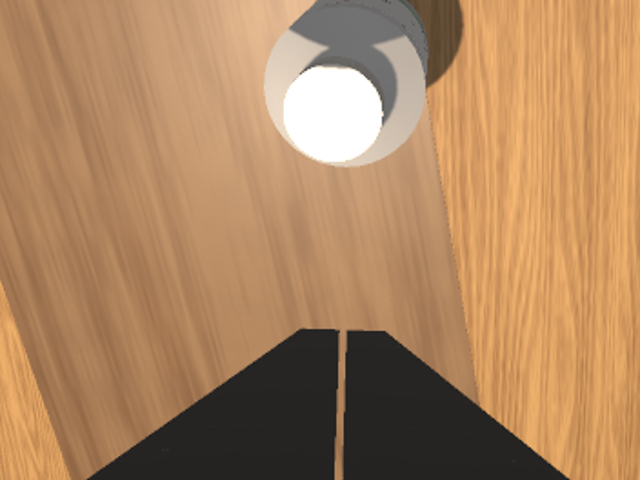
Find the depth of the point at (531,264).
It's 39.7cm away.
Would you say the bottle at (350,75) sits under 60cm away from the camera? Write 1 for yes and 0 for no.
1
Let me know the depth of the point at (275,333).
Roughly 42.6cm from the viewpoint.
